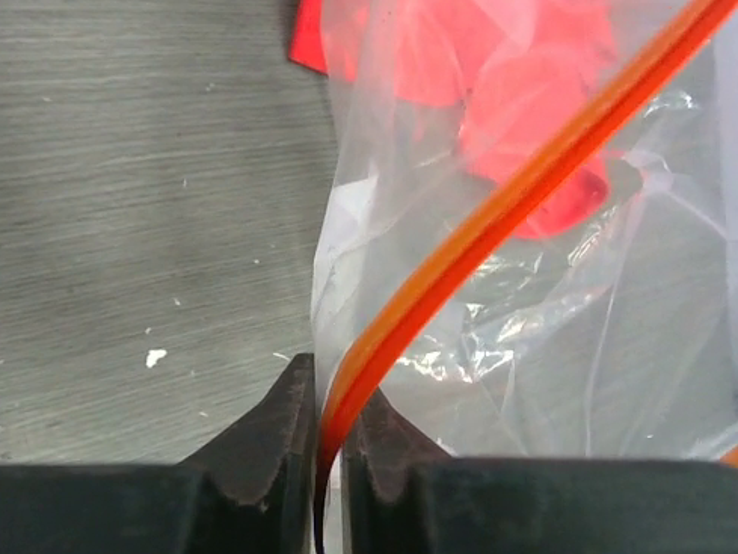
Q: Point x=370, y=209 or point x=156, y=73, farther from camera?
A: point x=370, y=209
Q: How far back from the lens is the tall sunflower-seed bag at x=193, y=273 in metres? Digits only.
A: Not found
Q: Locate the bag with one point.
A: x=560, y=361
